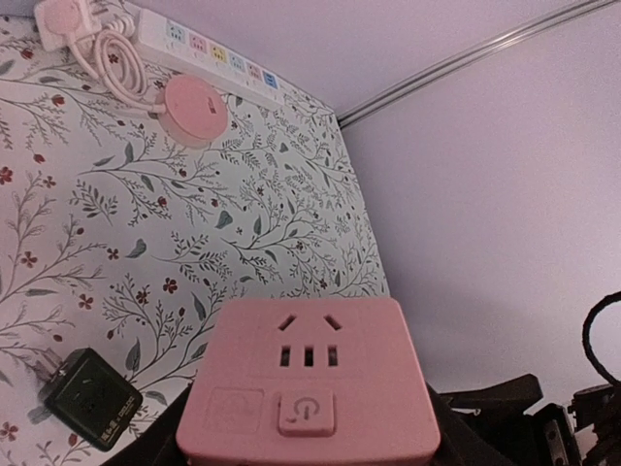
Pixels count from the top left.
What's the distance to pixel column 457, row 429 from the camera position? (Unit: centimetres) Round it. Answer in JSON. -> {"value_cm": 6}
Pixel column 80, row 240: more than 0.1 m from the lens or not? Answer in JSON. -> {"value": true}
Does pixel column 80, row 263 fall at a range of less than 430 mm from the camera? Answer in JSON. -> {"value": true}
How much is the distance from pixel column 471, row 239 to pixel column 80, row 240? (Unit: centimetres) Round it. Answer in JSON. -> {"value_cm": 74}
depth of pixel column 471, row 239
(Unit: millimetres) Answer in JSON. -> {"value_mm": 701}
